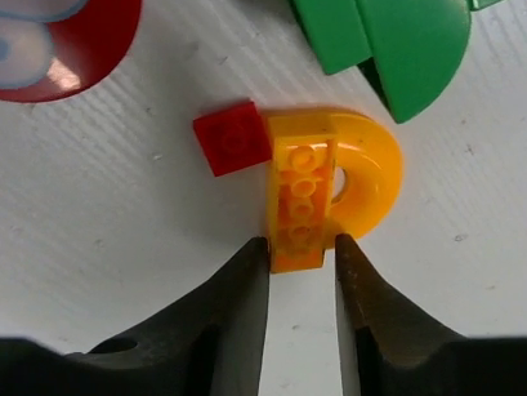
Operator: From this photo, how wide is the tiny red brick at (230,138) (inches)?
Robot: 0.7
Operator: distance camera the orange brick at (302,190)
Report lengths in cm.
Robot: 13.8
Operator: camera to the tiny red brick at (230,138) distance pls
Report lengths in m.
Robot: 0.128
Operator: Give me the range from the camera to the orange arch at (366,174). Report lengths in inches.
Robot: 5.6
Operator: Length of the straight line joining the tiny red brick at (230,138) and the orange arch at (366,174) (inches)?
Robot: 1.5
